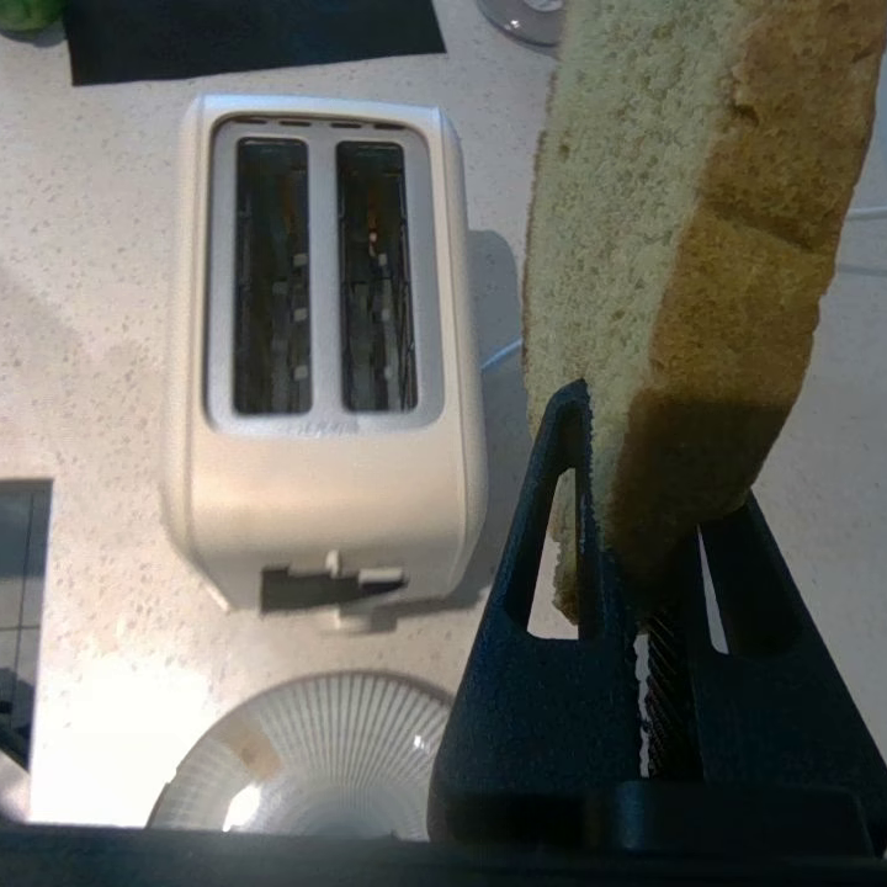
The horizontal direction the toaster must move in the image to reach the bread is right.
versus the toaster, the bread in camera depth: closer
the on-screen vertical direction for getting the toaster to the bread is up
